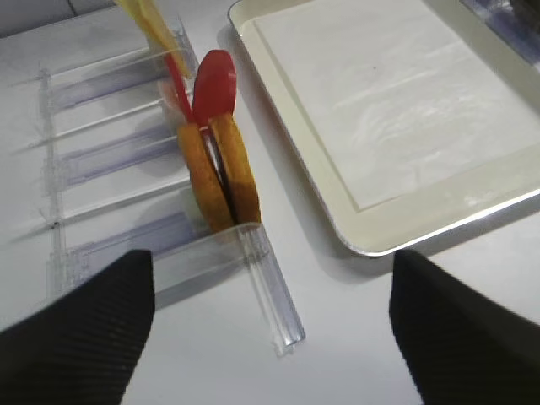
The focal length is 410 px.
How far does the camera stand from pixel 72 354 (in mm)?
75

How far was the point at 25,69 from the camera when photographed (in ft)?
1.679

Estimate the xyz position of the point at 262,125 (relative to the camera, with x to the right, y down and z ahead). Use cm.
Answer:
(-0.9, -6.1, 43.4)

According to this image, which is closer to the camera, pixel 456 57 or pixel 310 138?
pixel 310 138

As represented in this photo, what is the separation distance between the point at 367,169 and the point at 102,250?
25.3 cm

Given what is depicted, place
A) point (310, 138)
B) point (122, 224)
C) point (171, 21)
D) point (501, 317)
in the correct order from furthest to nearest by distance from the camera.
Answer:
1. point (171, 21)
2. point (310, 138)
3. point (122, 224)
4. point (501, 317)

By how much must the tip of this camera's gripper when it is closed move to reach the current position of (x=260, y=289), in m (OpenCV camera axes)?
(-0.010, 0.059, 0.218)

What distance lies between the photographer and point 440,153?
39.6 centimetres

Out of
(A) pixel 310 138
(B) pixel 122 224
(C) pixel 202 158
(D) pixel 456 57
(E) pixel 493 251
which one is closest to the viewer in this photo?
(C) pixel 202 158

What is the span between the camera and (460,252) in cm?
34.3

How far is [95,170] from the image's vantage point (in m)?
0.418

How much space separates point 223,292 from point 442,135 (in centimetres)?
25.7

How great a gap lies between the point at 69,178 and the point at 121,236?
0.094m

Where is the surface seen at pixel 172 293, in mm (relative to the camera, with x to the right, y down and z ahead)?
(-81, 91, 343)

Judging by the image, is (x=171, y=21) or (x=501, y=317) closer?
(x=501, y=317)

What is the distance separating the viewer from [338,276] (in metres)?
0.340

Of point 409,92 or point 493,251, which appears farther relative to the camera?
point 409,92

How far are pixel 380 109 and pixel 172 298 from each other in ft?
0.898

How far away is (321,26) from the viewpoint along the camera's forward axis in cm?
50.8

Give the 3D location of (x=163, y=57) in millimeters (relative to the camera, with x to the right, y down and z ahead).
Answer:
(-110, -128, 423)

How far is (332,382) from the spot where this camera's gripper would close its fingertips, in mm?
216

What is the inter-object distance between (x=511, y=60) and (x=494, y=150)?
110 millimetres

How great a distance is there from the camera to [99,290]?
0.091 metres

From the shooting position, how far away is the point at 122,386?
0.329 feet

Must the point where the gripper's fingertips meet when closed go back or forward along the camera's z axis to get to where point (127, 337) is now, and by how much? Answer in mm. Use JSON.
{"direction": "back", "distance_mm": 20}

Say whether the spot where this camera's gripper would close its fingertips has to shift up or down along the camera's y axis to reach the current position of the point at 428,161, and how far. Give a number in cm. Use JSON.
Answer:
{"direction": "up", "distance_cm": 4.8}

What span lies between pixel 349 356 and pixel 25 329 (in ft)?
0.894
